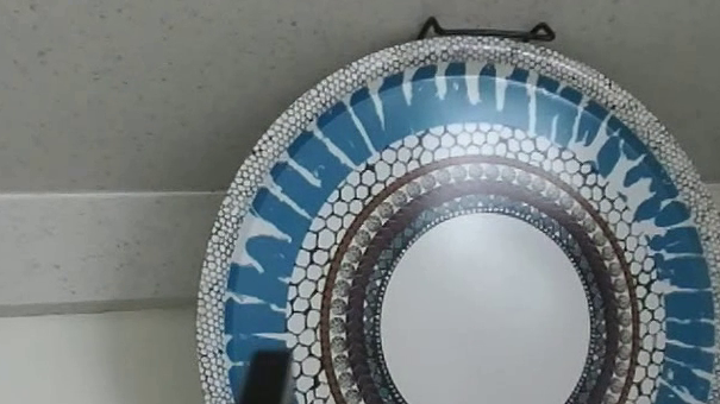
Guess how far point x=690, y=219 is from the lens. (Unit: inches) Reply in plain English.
The range from the camera to point x=690, y=219 is 27.4 inches.
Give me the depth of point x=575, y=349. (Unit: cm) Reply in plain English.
Point x=575, y=349 has a depth from the camera of 65.8 centimeters.
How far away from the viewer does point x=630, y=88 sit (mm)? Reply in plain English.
The camera sees point x=630, y=88 at a depth of 766 millimeters.
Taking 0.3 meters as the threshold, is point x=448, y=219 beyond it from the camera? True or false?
True.
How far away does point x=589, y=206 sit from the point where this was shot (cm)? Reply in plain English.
From where the picture was taken, point x=589, y=206 is about 69.1 centimeters away.
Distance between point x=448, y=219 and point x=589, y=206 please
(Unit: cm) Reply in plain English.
The Euclidean distance from point x=448, y=219 to point x=589, y=206 measures 11.9 centimeters.
